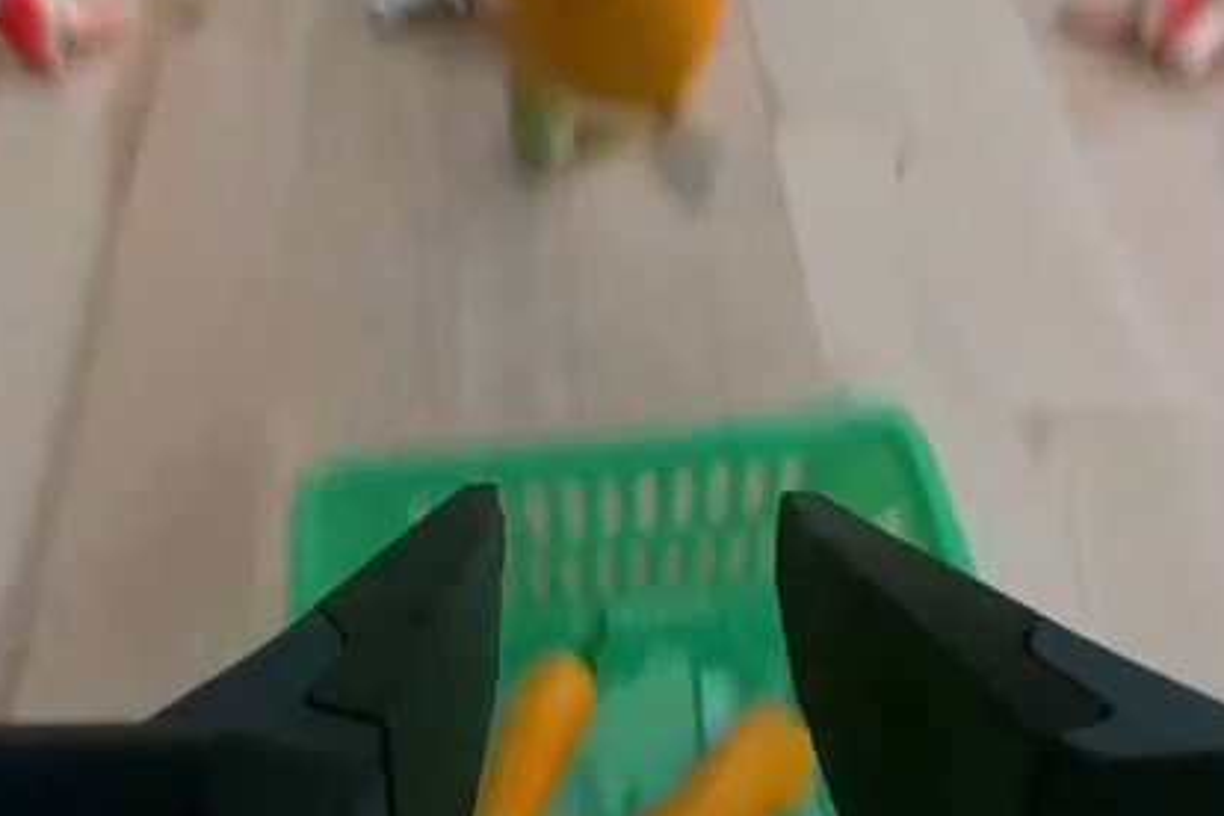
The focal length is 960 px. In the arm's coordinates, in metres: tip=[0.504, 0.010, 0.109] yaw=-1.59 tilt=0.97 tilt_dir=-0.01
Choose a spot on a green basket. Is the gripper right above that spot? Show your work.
Green basket: pixel (640, 510)
Spot straight below the gripper: (617, 752)
Error right in the image ≈ 0.004 m
Error up in the image ≈ 0.036 m
Image right, in the arm's axes = (cos(yaw), sin(yaw)) = (cos(-1.59), sin(-1.59)) = (-0.019, -1.000)
Image up, in the arm's axes = (-sin(yaw), cos(yaw)) = (1.000, -0.019)
Move = error right × image right + error up × image up = 0.004 × (-0.019, -1.000) + 0.036 × (1.000, -0.019) = (0.036, -0.005) m
Goal = tip + move = (0.504, 0.010) + (0.036, -0.005) = (0.540, 0.005) m
Distance to move = √(0.036² + (-0.005)²) = 0.036 m
Lined up (within 0.02 m)? 0.036 ≥ 0.02, so no
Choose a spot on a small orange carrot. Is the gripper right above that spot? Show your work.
Small orange carrot: pixel (743, 787)
Spot straight below the gripper: (617, 752)
Error right in the image ≈ 0.023 m
Error up in the image ≈ -0.009 m
Image right, in the arm's axes = (cos(yaw), sin(yaw)) = (cos(-1.59), sin(-1.59)) = (-0.019, -1.000)
Image up, in the arm's axes = (-sin(yaw), cos(yaw)) = (1.000, -0.019)
Move = error right × image right + error up × image up = 0.023 × (-0.019, -1.000) + (-0.009) × (1.000, -0.019) = (-0.009, -0.023) m
Goal = tip + move = (0.504, 0.010) + (-0.009, -0.023) = (0.495, -0.013) m
Distance to move = √((-0.009)² + (-0.023)²) = 0.025 m
Lined up (within 0.02 m)? 0.025 ≥ 0.02, so no
